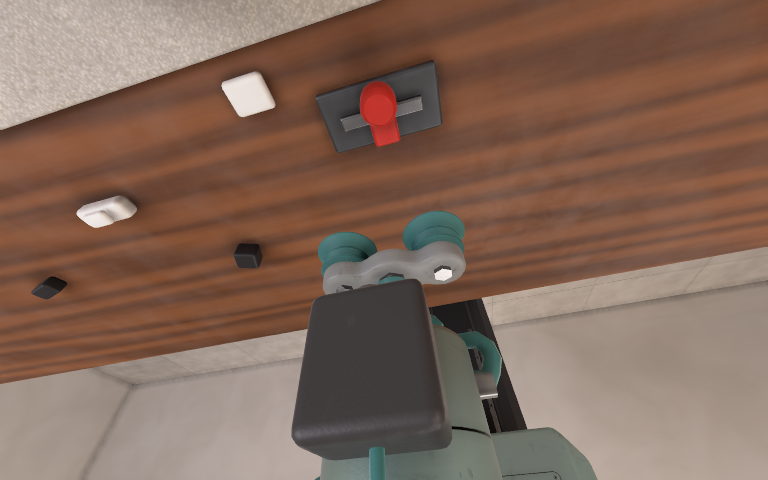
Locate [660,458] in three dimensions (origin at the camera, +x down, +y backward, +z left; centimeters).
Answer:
(104.2, -135.4, -131.9)

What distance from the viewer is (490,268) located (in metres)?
0.402

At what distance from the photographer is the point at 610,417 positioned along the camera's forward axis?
1.502 metres

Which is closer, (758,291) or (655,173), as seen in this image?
(655,173)

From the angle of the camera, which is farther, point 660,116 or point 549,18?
point 660,116

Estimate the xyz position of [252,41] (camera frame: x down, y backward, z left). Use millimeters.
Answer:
(-141, -202, 94)

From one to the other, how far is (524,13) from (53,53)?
1.107 feet

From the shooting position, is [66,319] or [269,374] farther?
[269,374]

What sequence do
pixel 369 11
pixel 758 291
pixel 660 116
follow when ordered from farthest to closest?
1. pixel 758 291
2. pixel 660 116
3. pixel 369 11

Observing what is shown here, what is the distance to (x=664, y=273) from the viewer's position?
167.0 cm

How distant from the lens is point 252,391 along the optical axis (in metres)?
2.113

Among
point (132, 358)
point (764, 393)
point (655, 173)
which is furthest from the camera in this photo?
point (764, 393)

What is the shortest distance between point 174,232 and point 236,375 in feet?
7.807

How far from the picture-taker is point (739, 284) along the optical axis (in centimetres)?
178.6

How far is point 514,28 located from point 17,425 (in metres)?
3.100

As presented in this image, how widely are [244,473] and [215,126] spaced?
2.265 metres

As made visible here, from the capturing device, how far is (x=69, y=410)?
6.546 feet

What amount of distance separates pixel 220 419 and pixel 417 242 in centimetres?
256.7

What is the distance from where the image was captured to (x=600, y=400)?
1.562 meters

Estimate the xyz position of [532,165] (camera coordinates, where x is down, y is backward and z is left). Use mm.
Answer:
(-76, -291, -152)

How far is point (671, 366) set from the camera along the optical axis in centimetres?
158.8

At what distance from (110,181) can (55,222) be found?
10.4cm

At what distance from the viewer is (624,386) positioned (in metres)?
1.579
